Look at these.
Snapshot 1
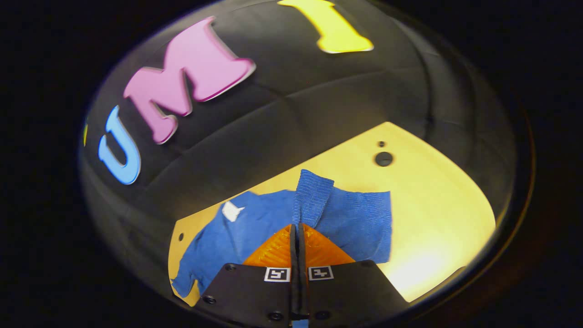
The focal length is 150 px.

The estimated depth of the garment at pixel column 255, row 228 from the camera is 0.331 metres.
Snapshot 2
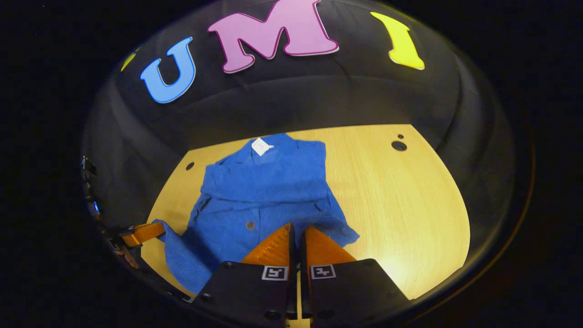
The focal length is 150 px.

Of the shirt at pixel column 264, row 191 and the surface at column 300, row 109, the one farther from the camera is the surface at column 300, row 109.
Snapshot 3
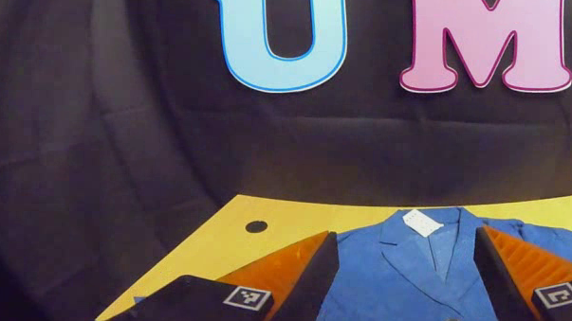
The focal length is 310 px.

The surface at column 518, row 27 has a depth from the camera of 0.378 metres.
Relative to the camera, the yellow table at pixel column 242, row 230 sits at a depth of 0.714 metres.
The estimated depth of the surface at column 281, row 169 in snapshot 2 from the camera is 0.407 metres.
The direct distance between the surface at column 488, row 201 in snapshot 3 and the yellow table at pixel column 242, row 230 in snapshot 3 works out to 0.590 metres.
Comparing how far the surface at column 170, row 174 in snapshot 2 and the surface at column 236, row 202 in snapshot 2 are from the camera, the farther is the surface at column 170, row 174 in snapshot 2.
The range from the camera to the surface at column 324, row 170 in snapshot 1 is 0.402 metres.
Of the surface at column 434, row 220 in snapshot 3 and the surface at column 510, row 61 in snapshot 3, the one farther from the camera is the surface at column 434, row 220 in snapshot 3.
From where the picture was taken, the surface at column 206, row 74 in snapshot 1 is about 0.217 metres away.
